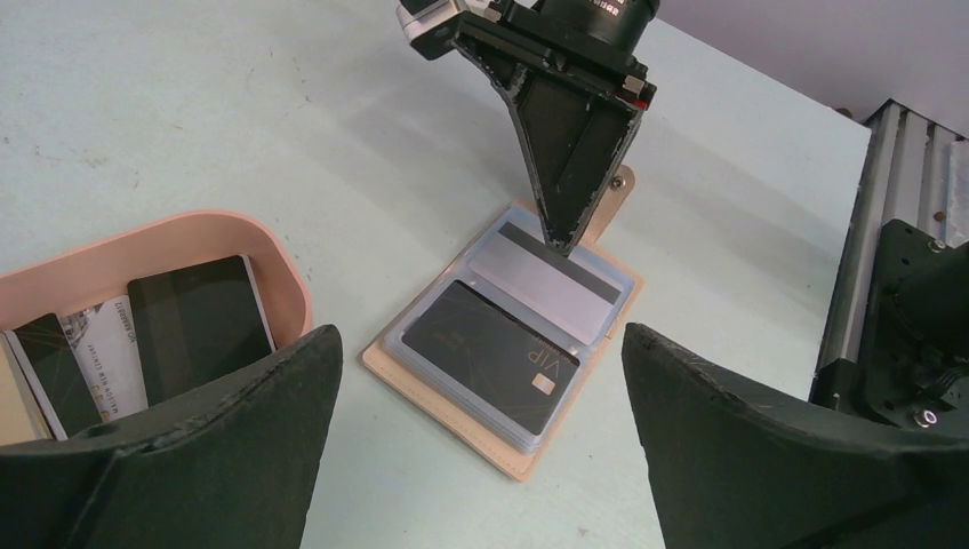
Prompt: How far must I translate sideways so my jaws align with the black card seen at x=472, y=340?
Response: 6 mm to the left

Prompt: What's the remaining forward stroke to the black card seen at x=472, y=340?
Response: 60 mm

